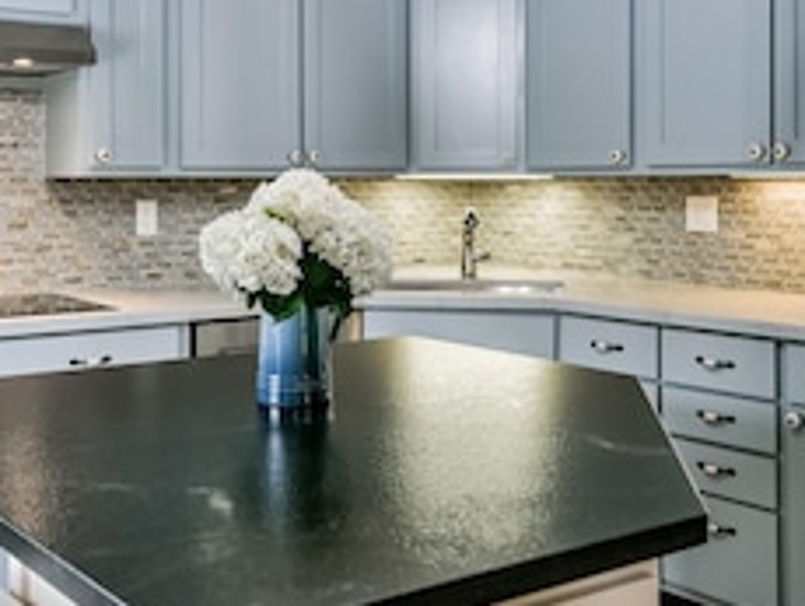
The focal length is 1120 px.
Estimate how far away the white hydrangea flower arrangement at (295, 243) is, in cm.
174.7
